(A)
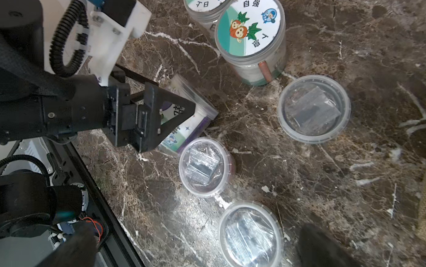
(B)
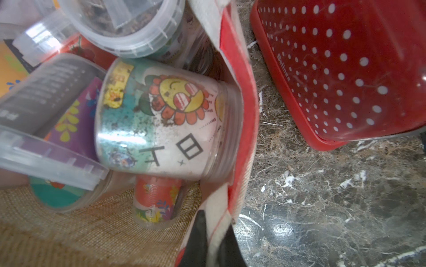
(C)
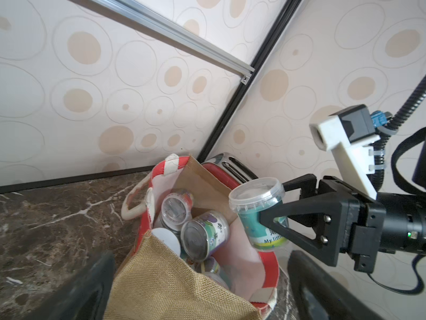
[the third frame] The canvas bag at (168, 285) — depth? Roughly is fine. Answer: From the lens, the canvas bag at (168, 285) is about 24 cm away.
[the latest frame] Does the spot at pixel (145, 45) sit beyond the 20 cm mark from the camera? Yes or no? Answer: yes
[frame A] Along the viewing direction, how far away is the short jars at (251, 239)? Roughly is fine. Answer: The short jars at (251, 239) lies at roughly 24 cm from the camera.
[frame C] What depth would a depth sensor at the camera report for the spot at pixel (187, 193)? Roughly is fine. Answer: The distance between the lens and the spot at pixel (187, 193) is 43 cm.
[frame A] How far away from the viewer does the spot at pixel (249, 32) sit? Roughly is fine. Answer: The camera sees the spot at pixel (249, 32) at a depth of 24 cm.
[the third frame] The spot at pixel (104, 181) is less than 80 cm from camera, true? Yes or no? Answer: yes
